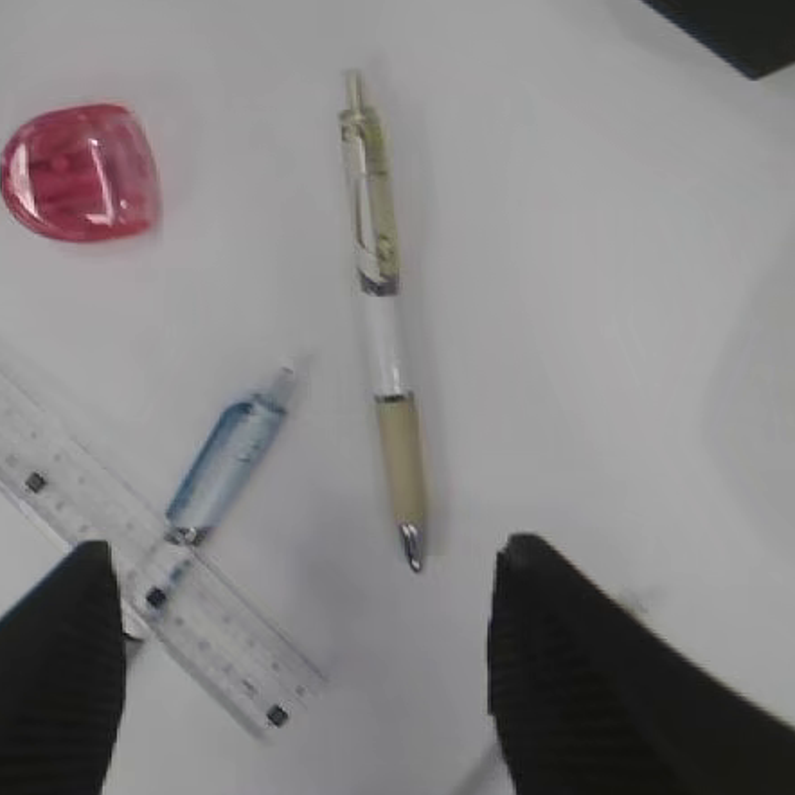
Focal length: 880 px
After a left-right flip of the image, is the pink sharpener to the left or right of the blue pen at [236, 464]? Right.
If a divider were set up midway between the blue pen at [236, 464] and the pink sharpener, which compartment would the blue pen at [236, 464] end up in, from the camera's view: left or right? Right.
